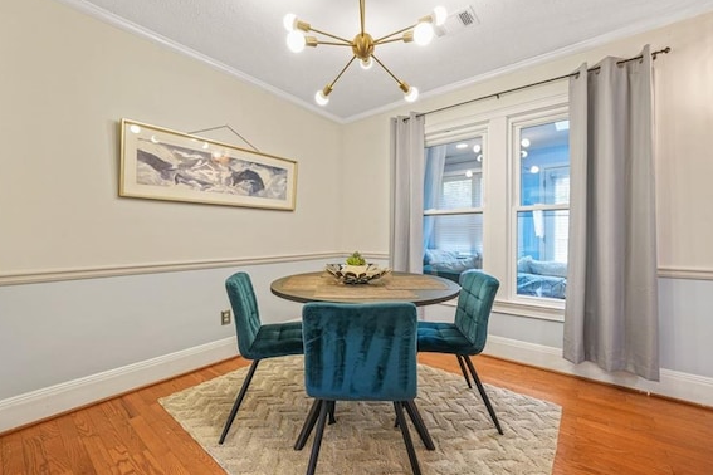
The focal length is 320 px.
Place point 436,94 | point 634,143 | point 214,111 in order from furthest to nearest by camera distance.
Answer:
point 436,94 → point 214,111 → point 634,143

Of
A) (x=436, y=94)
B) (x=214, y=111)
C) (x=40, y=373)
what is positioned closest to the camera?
(x=40, y=373)

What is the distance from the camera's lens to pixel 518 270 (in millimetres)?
2778

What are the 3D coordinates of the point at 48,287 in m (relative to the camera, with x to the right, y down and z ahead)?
(-1.77, 0.29, 1.82)

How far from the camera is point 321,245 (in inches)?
143

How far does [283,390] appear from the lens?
2.16 meters

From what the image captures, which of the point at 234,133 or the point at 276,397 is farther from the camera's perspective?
the point at 234,133

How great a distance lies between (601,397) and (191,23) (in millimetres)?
3650

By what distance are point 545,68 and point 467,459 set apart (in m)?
2.79

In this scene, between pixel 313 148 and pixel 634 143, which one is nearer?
pixel 634 143

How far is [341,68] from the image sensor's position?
270cm

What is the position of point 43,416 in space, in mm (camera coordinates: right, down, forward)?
(-1759, 1008, 1771)

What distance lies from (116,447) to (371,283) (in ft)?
5.01

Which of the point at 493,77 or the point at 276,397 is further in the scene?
the point at 493,77

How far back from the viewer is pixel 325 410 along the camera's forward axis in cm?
128

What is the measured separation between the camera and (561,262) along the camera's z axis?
2593 mm

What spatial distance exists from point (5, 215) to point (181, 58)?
1.53m

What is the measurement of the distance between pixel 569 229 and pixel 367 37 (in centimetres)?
194

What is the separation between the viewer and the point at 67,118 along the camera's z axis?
1.88 m

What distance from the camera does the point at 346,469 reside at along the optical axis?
143cm

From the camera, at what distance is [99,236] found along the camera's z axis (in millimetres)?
2019

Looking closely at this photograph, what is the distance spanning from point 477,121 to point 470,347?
6.86 feet

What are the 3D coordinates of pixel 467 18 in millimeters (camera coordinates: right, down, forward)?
(704, -1396, 2066)
